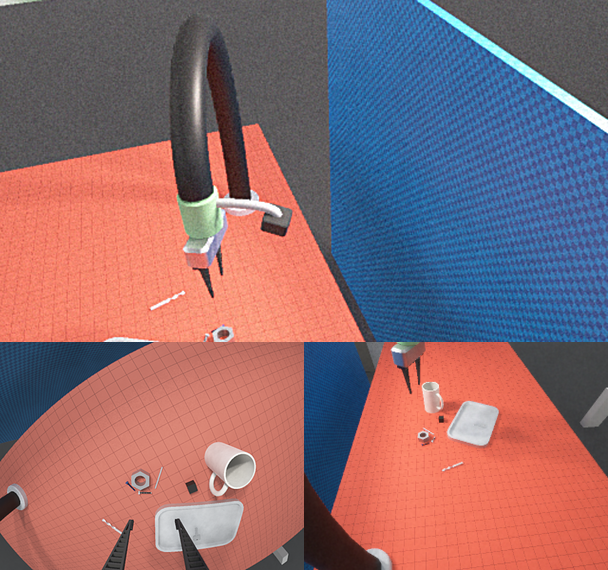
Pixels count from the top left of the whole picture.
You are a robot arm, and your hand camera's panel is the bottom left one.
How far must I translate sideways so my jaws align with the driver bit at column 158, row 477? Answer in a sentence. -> The left/right displacement of the driver bit at column 158, row 477 relative to the tool tip is 0.5 inches to the right.
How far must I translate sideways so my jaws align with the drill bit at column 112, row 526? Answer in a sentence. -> The left/right displacement of the drill bit at column 112, row 526 relative to the tool tip is 4.3 inches to the left.
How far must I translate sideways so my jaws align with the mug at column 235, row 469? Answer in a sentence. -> The left/right displacement of the mug at column 235, row 469 relative to the tool tip is 6.8 inches to the right.
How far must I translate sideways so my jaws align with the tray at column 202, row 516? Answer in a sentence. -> The left/right displacement of the tray at column 202, row 516 relative to the tool tip is 5.1 inches to the right.
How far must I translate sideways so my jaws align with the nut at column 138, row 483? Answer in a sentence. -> The left/right displacement of the nut at column 138, row 483 relative to the tool tip is 1.3 inches to the left.
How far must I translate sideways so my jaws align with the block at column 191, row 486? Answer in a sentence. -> The left/right displacement of the block at column 191, row 486 relative to the tool tip is 3.4 inches to the right.
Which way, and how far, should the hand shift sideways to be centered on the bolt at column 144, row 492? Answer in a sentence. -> The TCP must translate sideways to align with the bolt at column 144, row 492, by 0.8 inches to the left.
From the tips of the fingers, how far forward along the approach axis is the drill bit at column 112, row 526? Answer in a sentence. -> Depth-wise, along the approach, the drill bit at column 112, row 526 lies in front of the fingers by 6.9 inches.
